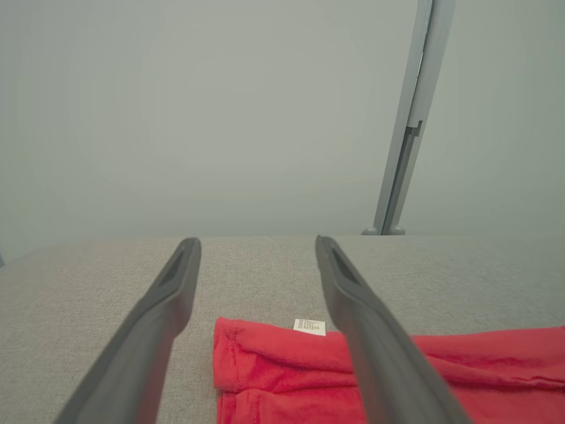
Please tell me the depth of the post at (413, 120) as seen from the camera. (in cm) Roughly 68.2 centimeters from the viewpoint.
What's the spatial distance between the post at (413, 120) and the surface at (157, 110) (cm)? Best guess: 56.4 centimeters.
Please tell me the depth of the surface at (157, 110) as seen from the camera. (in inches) About 22.7 inches from the camera.
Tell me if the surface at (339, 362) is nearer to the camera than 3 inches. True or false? False.
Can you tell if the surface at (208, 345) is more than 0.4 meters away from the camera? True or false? False.
